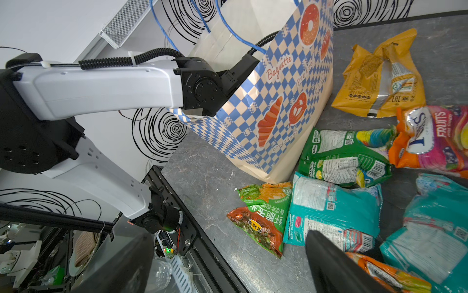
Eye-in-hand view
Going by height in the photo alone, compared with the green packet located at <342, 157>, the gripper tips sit lower.
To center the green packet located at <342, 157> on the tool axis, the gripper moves 8.3 inches right and 2.5 inches down.
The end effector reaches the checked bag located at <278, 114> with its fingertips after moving 3.3 inches right, 0.4 inches up and 7.6 inches forward.
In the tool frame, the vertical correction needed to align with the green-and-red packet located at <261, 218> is 7.0 inches down.
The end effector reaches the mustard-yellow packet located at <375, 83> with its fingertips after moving 12.0 inches right, 1.7 inches up and 11.4 inches forward.
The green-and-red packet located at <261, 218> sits 10.0 inches from the gripper's fingertips.
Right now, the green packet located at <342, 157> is 11.5 inches from the gripper tips.
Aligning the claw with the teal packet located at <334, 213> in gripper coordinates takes 6.8 inches right and 4.8 inches down.
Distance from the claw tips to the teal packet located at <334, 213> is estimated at 9.6 inches.
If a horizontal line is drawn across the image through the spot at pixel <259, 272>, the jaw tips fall above it.
